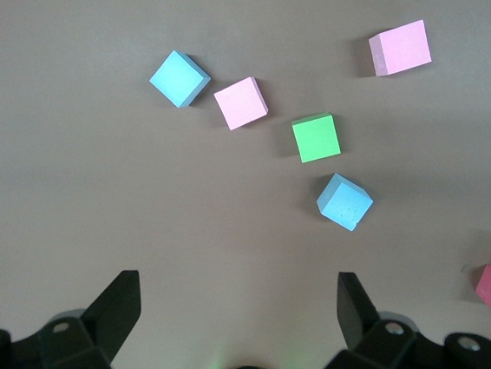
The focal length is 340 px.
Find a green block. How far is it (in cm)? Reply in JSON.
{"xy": [313, 130], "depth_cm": 50.5}
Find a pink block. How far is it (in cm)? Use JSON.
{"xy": [400, 48], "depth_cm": 47.3}
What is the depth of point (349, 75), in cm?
54.2
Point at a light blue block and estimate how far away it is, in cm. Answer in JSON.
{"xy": [344, 201], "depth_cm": 52.9}
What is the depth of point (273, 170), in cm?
58.7
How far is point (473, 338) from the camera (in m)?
0.098
